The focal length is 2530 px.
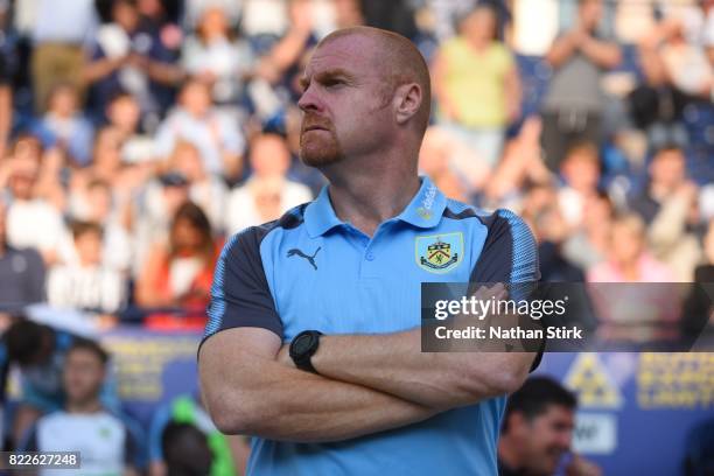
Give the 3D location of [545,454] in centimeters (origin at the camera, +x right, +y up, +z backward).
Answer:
(94, -108, -1256)

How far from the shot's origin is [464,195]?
19.2 m

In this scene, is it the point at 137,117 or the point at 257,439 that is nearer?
the point at 257,439

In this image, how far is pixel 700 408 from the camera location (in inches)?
582

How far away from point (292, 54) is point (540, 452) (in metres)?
8.41

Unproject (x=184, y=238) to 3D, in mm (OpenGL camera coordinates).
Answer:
(-1150, -4, -16875)

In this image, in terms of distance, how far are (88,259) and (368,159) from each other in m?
10.0

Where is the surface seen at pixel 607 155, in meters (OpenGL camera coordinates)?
(2.02, 0.66, -20.34)

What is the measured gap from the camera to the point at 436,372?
6352mm

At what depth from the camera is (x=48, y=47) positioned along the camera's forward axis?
67.1ft

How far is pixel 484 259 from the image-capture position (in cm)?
676

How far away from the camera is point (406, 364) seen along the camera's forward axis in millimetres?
6340

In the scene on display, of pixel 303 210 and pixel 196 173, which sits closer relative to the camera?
pixel 303 210

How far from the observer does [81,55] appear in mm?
20547

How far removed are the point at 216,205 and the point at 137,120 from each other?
171 cm

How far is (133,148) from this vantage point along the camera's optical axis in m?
19.1

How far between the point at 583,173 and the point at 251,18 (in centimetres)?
326

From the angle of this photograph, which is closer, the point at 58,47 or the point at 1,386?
the point at 1,386

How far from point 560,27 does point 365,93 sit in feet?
47.2

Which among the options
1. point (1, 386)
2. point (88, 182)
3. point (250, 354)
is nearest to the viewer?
point (250, 354)

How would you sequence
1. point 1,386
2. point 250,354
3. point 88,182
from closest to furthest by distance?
point 250,354 → point 1,386 → point 88,182

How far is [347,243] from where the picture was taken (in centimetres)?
688

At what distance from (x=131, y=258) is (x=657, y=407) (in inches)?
164
